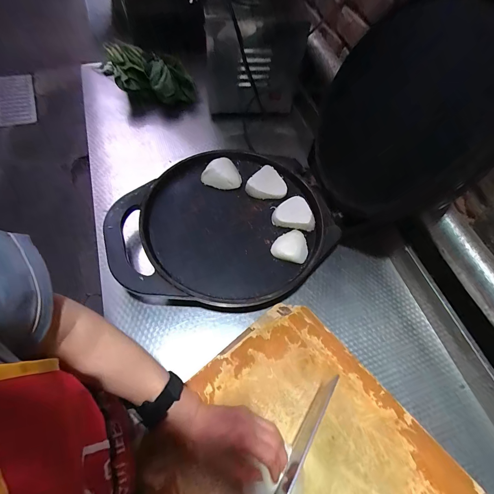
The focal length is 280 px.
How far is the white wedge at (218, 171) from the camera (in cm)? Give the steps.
Edges: (200, 176), (241, 176)
Real size ≈ 8.9 cm
Size in pixels = 241 - 200 = 41 px
Depth = focal length · real size / size in pixels = 280 · 8.9 / 41 = 60.8 cm
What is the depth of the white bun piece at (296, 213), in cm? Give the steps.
Edges: (271, 216), (314, 216)
Real size ≈ 8.9 cm
Size in pixels = 314 - 271 = 43 px
Depth = focal length · real size / size in pixels = 280 · 8.9 / 43 = 58.0 cm
